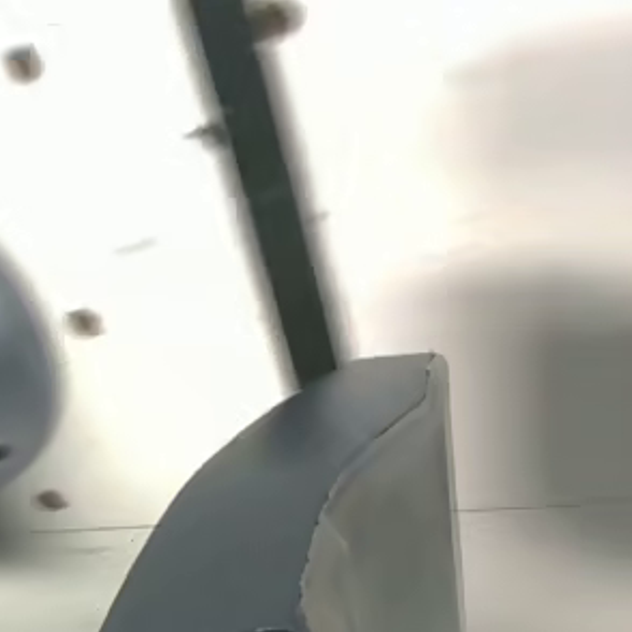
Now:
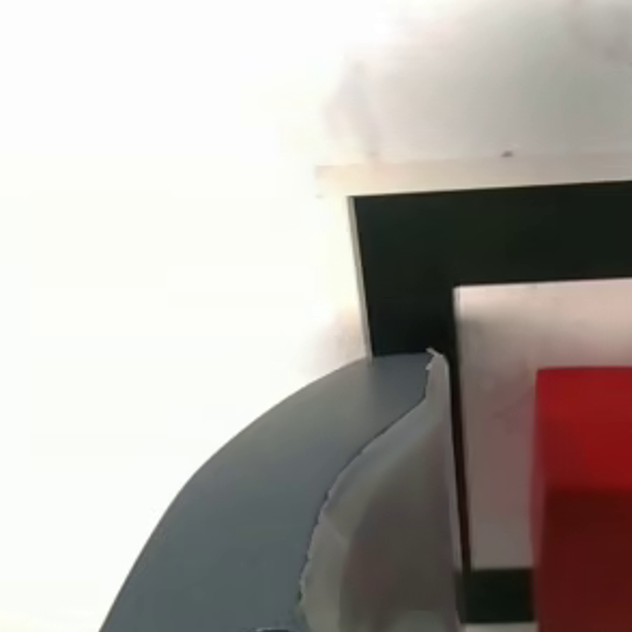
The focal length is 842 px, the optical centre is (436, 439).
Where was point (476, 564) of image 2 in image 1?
out of view
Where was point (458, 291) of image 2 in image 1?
out of view
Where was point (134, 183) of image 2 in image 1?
out of view
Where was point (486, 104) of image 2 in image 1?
out of view
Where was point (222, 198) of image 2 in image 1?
out of view
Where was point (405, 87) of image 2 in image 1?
out of view
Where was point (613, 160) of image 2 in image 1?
out of view
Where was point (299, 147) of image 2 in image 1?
out of view
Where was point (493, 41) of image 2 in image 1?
out of view
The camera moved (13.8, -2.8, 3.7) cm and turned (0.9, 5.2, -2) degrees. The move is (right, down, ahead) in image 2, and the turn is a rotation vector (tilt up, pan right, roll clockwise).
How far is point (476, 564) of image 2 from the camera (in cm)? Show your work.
In image 1: out of view, so can't triangulate
Estimated depth: about 19.6 cm
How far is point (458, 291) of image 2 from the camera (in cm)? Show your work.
In image 1: out of view, so can't triangulate
Estimated depth: about 15.9 cm
